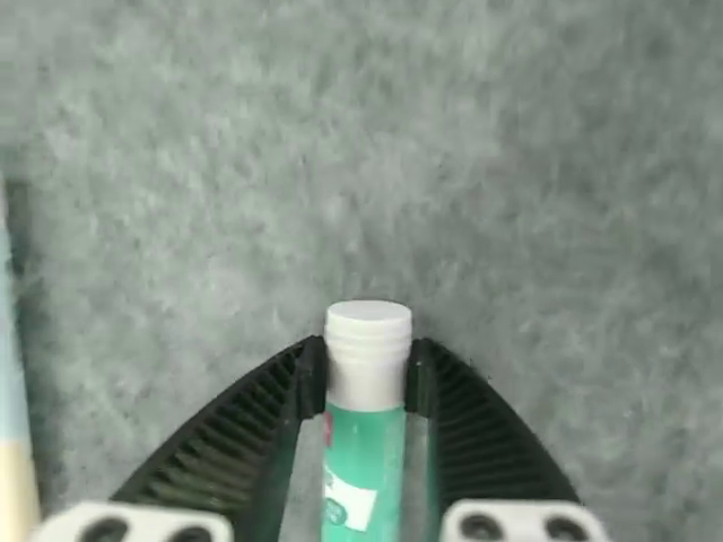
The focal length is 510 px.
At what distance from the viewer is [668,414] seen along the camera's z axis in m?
0.138

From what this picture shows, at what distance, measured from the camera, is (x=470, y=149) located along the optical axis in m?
0.123

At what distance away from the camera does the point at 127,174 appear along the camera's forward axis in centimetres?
11.9

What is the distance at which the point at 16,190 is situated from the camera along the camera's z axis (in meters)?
0.118

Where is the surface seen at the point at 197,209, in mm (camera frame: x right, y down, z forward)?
(-41, -15, 121)

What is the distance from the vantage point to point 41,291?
12.2 cm

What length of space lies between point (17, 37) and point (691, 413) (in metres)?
0.191

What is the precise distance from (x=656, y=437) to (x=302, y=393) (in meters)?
0.099

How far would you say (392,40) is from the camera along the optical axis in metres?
0.117

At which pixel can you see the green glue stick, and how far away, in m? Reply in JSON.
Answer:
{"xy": [364, 452], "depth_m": 0.118}

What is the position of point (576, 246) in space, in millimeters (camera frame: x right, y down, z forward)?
(51, -6, 128)

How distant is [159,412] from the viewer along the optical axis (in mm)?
129

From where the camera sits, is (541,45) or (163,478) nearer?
(163,478)

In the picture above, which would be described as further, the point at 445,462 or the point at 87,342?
the point at 87,342

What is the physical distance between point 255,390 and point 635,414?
0.330ft

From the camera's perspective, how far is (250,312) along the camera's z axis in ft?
0.413

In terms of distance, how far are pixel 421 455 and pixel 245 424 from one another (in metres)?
0.052
